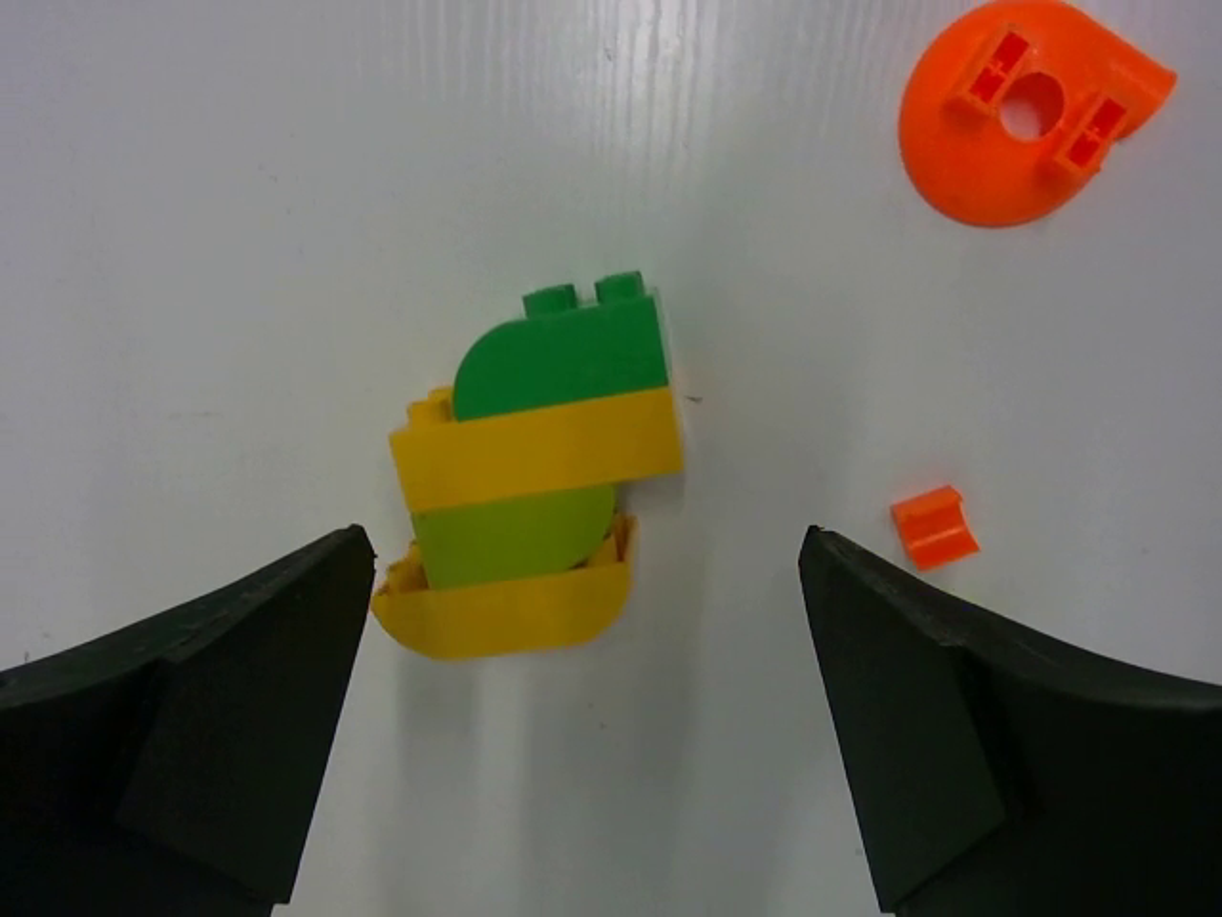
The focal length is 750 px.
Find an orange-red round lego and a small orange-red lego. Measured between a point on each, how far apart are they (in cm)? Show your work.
Orange-red round lego: pixel (1037, 56), depth ≈ 15.1 cm
Small orange-red lego: pixel (930, 524), depth ≈ 18.8 cm
Gap across the image ≈ 9.9 cm
Depth gap = 18.8 - 15.1 = 3.7 cm
Straight-line distance = √(gap across the image² + depth gap²) = √(9.9² + 3.7²) = 10.6 cm
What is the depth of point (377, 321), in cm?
19.0
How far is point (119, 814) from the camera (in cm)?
7.5
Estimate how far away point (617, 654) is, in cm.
21.1
